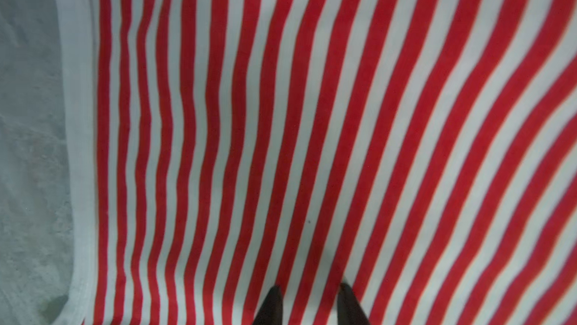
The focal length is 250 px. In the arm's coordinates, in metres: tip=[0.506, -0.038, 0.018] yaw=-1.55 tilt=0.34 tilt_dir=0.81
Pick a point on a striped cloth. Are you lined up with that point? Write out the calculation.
Striped cloth: pixel (383, 106)
Going straight down, the gripper lands at: (309, 286)
Offset right in the picture ≈ 0.023 m
Offset up in the picture ≈ 0.067 m
Picture right, in the arm's axes = (cos(yaw), sin(yaw)) = (cos(-1.55), sin(-1.55)) = (0.021, -1.000)
Picture up, in the arm's axes = (-sin(yaw), cos(yaw)) = (1.000, 0.021)
Move = offset right × picture right + offset up × picture up = 0.023 × (0.021, -1.000) + 0.067 × (1.000, 0.021) = (0.067, -0.022) m
Goal = tip + move = (0.506, -0.038) + (0.067, -0.022) = (0.573, -0.060) m
Distance to move = √(0.067² + (-0.022)²) = 0.071 m
Lined up (within 0.02 m)? 0.071 ≥ 0.02, so no
